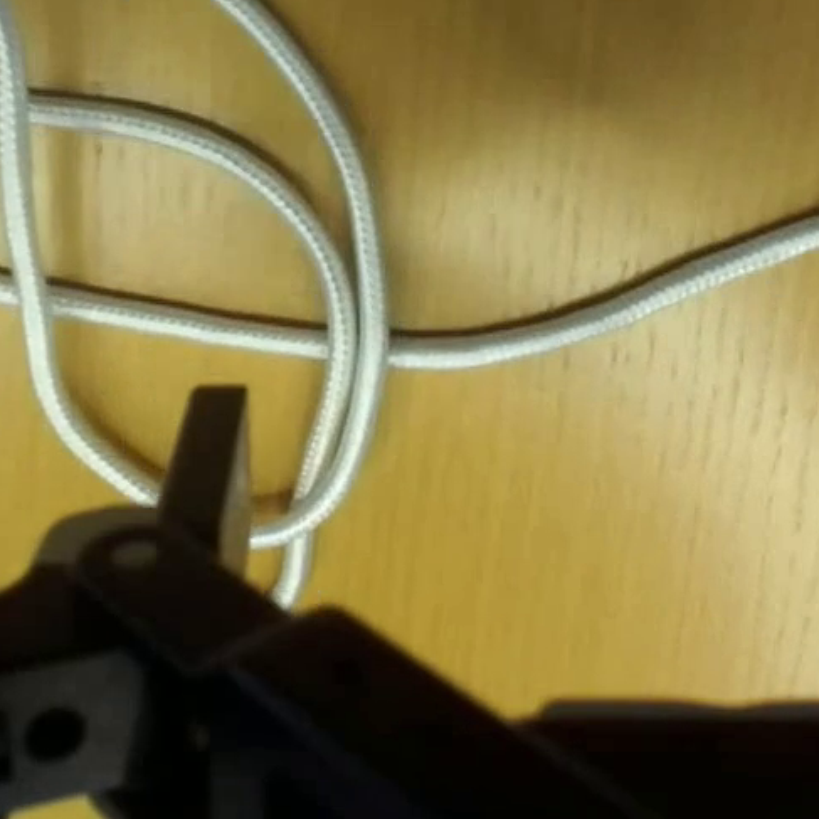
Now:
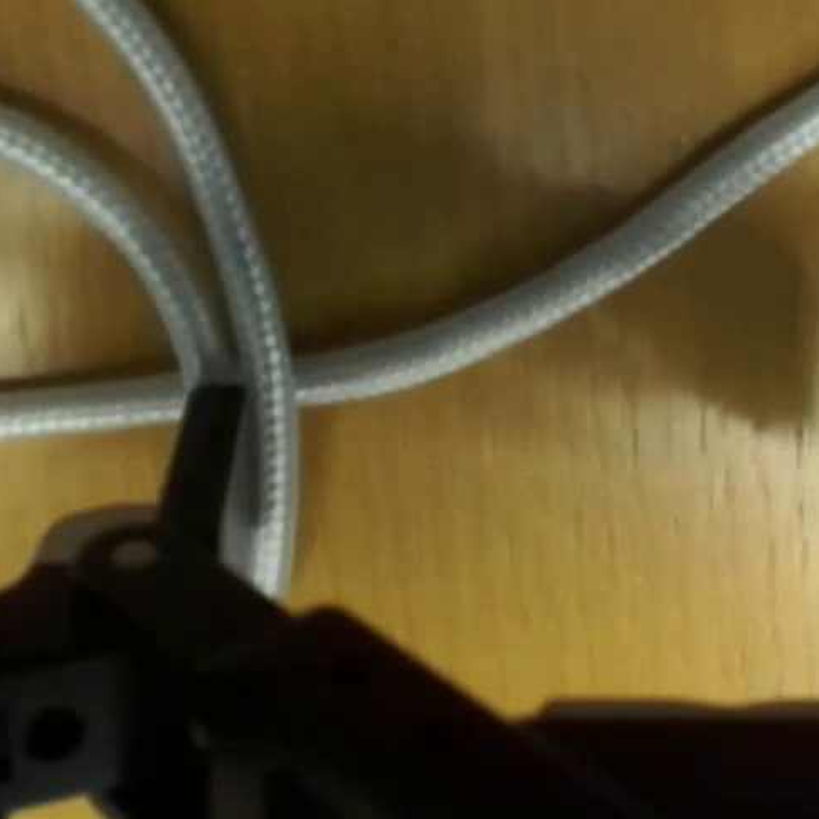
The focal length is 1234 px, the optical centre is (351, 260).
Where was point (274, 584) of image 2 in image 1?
[345, 462]
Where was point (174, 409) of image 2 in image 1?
[310, 348]
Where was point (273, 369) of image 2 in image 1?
[375, 341]
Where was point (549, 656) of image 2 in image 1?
[497, 546]
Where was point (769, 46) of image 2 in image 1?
[706, 217]
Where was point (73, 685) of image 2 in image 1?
on the gripper
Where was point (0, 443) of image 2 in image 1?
[208, 344]
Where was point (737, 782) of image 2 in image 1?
on the gripper
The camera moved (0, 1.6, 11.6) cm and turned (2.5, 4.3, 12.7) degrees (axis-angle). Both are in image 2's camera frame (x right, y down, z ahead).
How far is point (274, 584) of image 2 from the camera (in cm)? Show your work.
In image 1: (345, 462)
Lens distortion: small
Corrected for the turn = (345, 462) rotated by (-2.5, -4.3, -12.7) degrees = (304, 524)
Disparity in y = 524 − 584 = -60 px
Pixels from centre = 524 − 260 = 264 px
Depth = (focal length × move down − pixels from centre × move ahead) ÷ disparity = (1234 × 1.6 − 264 × 11.6) ÷ (-60) = (1974.4 − 3062.4) ÷ (-60) = -1088 ÷ (-60) = 18.1 cm
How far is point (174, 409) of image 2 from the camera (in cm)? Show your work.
In image 1: (310, 348)
Lens distortion: small
Corrected for the turn = (310, 348) rotated by (-2.5, -4.3, -12.7) degrees = (244, 420)
Disparity in x = 244 − 174 = 70 px
Pixels from centre = 244 − 351 = -107 px
Depth = (focal length × move right − pixels from centre × move ahead) ÷ disparity = (1234 × 0 − (-107) × 11.6) ÷ 70 = (0 − (-1241.2)) ÷ 70 = 1241.2 ÷ 70 = 17.7 cm
